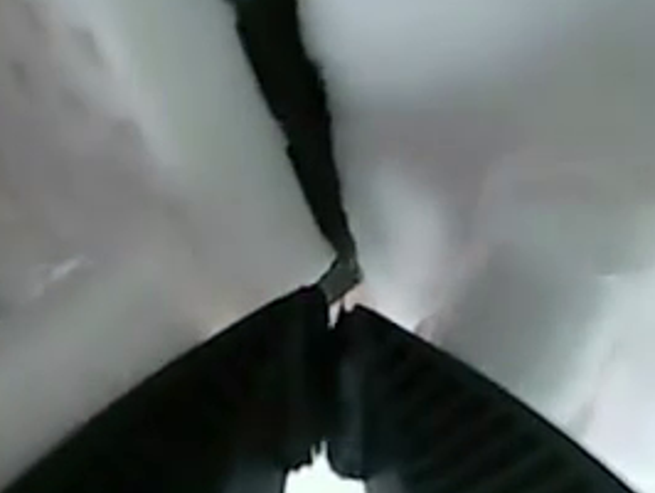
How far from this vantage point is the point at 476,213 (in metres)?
0.141

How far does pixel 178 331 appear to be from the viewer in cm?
15.3

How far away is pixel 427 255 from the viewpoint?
0.154m

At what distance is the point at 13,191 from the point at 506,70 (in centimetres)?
8.5

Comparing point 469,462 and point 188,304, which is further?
point 188,304

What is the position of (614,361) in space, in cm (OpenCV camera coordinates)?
(3.7, 1.5, 14.2)

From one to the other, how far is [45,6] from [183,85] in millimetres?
19

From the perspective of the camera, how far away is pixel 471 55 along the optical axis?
0.421ft

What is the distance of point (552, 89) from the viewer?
0.404ft

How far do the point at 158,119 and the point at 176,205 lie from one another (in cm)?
1.3

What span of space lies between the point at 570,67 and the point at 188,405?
5.5 cm

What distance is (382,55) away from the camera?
137 mm

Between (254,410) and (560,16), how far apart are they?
0.053 metres

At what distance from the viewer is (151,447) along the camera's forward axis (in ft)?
0.362

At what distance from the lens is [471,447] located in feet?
0.353

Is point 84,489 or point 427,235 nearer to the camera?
point 84,489

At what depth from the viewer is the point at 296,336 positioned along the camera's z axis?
0.130m

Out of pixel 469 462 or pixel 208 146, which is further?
pixel 208 146

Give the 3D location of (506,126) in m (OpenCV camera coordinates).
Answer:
(0.021, -0.014, 0.131)

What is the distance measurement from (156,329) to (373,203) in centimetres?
3.4

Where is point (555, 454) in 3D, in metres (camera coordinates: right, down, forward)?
(0.022, 0.020, 0.106)
